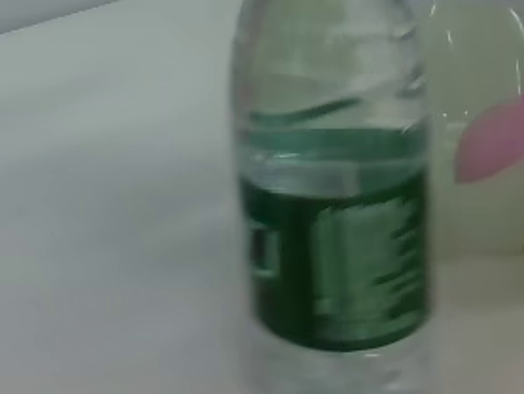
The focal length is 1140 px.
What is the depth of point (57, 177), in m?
0.602
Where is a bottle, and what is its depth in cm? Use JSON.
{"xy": [330, 67], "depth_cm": 33.2}
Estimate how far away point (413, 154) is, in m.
0.340
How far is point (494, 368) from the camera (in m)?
0.387
